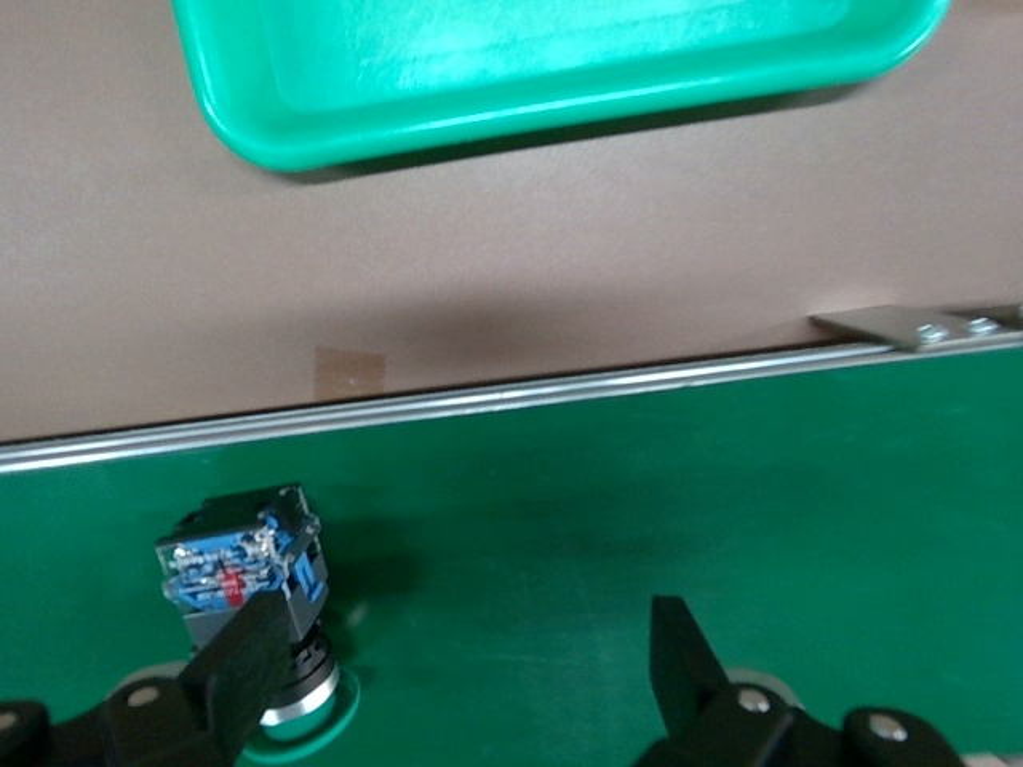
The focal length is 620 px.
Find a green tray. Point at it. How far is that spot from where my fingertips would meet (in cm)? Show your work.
Where the fingertips would meet: pixel (474, 611), depth ≈ 16.4 cm
Green tray: pixel (310, 83), depth ≈ 22.8 cm
Forward = object depth - fingertip depth = 22.8 - 16.4 = 6.4 cm
Right of the fingertips ≈ -6.5 cm
Down from the fingertips ≈ -17.2 cm
Distance = √(forward² + right² + down²) = √(6.4² + (-6.5)² + (-17.2)²) = 19.5 cm
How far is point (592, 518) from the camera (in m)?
0.195
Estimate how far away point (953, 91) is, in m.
0.226
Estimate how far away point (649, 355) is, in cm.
25.3
